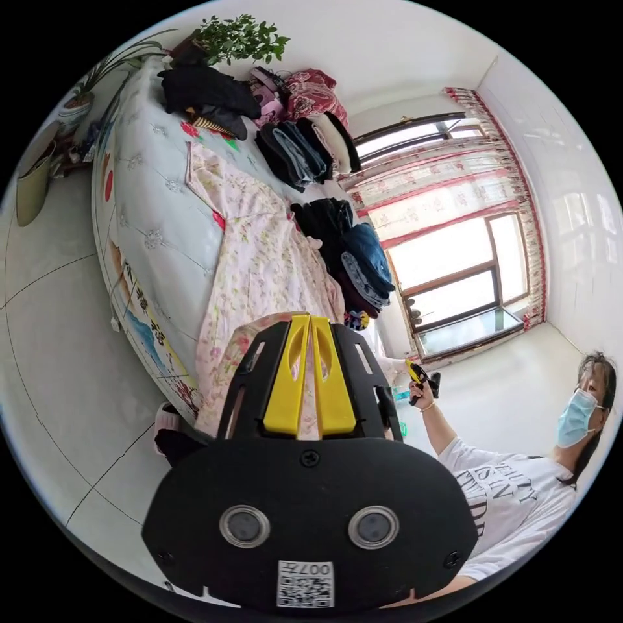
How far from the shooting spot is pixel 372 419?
0.063 meters

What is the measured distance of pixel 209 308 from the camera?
25.1 cm

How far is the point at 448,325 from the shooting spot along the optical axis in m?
2.089

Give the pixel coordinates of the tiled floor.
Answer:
(59, 324)

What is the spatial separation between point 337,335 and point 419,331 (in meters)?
2.577

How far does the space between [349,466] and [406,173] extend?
2.225 m

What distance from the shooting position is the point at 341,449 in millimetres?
48

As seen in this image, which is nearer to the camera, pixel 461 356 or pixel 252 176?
pixel 252 176

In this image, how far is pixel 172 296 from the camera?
8.53 inches

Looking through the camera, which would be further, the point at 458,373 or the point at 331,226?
the point at 458,373

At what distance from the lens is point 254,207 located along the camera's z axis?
17.88 inches

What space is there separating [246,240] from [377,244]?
0.639m

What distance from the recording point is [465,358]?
1.742m

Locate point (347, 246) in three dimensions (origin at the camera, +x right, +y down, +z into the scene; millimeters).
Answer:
(141, -301, 737)

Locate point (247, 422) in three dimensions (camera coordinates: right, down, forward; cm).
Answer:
(-2.5, 4.0, 6.0)

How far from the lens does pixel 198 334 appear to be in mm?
235

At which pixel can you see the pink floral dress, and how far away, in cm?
(253,259), 37.0 cm

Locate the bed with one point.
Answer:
(143, 214)

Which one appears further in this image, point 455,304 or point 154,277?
point 455,304

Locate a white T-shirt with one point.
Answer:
(513, 500)

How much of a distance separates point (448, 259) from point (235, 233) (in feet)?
7.761
